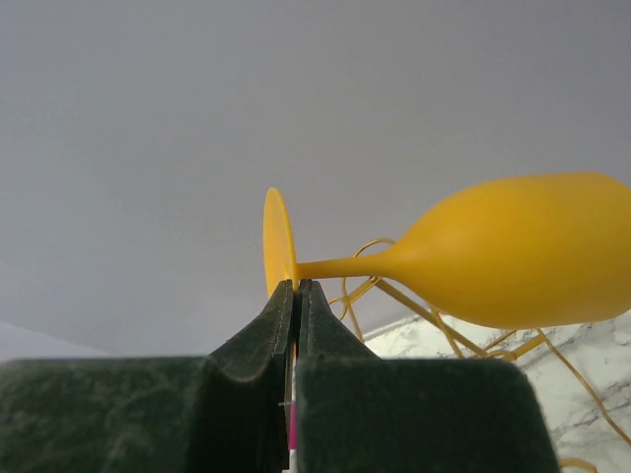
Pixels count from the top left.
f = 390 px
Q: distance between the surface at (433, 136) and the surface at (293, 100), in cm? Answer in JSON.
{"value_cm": 17.7}
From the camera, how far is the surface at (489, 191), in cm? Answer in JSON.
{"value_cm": 16.6}
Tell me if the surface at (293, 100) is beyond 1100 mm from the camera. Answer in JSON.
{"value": false}
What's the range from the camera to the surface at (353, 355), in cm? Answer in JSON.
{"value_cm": 7.8}
